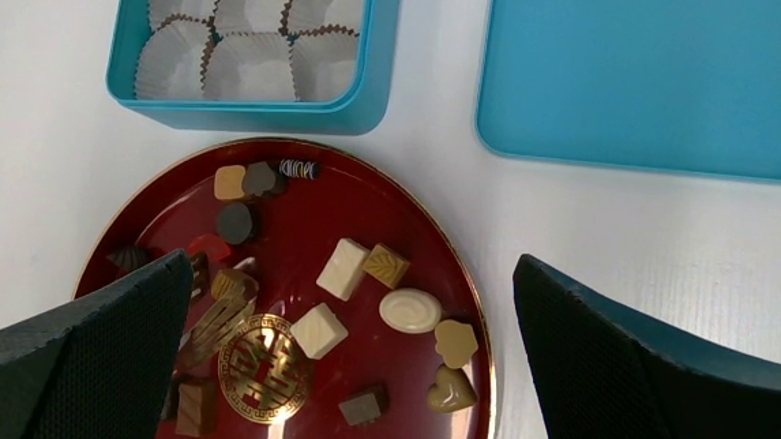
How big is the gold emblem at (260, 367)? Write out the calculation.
True size ≈ 6.6 cm
Edge pixels: (240, 328), (287, 419)
Size in the image = √((287 − 240)² + (419 − 328)²) = 102 px
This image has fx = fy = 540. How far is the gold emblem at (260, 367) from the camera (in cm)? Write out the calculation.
Distance from the camera = focal length × true size / size in the image = 540 × 6.6 / 102 = 34.9 cm
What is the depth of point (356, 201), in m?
0.35
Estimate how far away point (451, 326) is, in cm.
30.3
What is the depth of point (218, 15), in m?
0.37
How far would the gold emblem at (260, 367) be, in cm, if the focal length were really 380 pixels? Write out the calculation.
Distance from the camera = focal length × true size / size in the image = 380 × 6.6 / 102 = 24.6 cm
